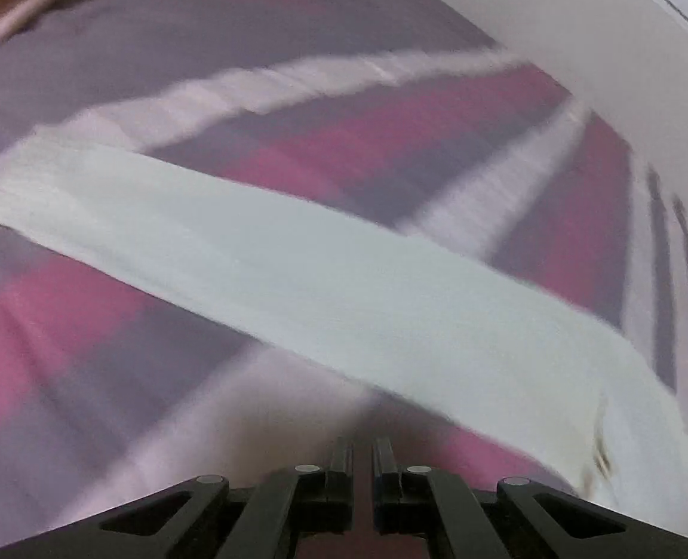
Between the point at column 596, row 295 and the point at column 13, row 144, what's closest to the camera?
point at column 13, row 144
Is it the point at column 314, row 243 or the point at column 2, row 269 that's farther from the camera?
point at column 314, row 243
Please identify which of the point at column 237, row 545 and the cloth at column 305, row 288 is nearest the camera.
point at column 237, row 545
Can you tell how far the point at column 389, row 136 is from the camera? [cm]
37.8
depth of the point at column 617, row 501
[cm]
22.5
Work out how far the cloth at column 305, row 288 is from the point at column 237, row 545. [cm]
17.6
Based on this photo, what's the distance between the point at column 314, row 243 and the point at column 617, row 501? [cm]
25.6
